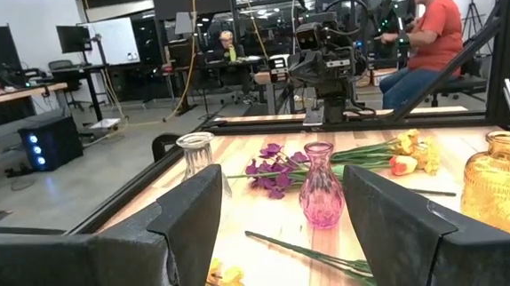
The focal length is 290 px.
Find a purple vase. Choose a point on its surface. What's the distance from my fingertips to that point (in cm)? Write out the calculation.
Where the fingertips would meet: pixel (282, 179), depth ≈ 11.0 cm
Purple vase: pixel (321, 197), depth ≈ 37.2 cm
Ahead = object depth − fingertip depth = 37.2 − 11.0 = 26.2 cm
Right of the fingertips ≈ 7.4 cm
Down from the fingertips ≈ 7.0 cm
Distance = √(ahead² + right² + down²) = √(26.2² + 7.4² + 7.0²) = 28.1 cm
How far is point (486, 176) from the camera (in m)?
0.30
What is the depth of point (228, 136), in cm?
81.0
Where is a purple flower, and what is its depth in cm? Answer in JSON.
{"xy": [269, 152], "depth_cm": 56.9}
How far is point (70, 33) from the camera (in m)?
3.42
